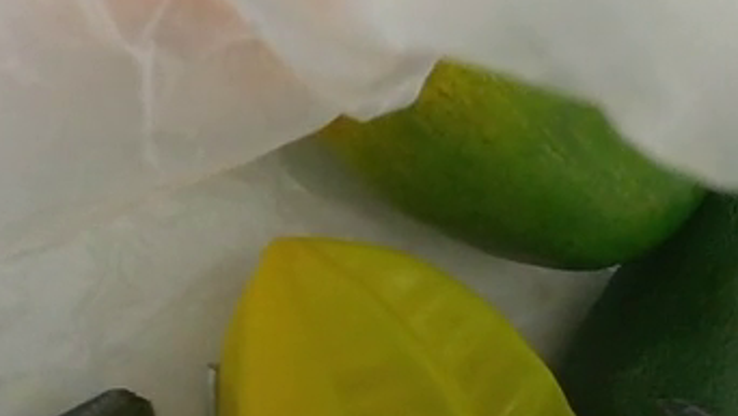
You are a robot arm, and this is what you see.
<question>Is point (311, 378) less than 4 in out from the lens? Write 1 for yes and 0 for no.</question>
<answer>0</answer>
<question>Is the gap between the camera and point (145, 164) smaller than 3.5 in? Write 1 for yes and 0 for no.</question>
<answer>0</answer>
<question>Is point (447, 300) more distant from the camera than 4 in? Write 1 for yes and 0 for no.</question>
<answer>1</answer>
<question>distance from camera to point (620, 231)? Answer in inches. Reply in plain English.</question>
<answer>The z-distance from the camera to point (620, 231) is 6.1 in.</answer>
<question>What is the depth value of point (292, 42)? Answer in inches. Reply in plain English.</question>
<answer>Point (292, 42) has a depth from the camera of 6.4 in.</answer>
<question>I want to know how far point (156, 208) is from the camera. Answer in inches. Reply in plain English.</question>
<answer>Point (156, 208) has a depth from the camera of 6.1 in.</answer>
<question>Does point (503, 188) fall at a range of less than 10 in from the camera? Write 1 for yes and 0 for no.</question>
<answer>1</answer>
